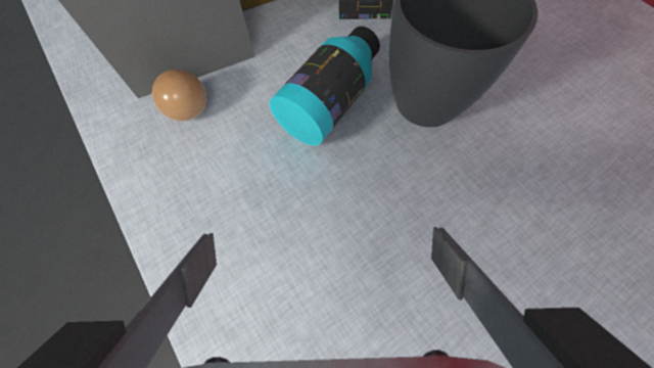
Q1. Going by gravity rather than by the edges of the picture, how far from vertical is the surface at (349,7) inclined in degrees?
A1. 0

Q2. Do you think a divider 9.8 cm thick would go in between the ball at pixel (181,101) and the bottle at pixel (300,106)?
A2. No

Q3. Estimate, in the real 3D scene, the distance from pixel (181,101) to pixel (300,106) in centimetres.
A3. 10.3

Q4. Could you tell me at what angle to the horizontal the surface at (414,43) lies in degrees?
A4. 89

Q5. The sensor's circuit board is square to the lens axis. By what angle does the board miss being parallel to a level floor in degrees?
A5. 25

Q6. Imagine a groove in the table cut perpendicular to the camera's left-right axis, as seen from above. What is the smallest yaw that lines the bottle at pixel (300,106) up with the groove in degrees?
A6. 37

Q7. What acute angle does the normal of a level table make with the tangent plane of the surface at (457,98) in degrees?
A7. 8

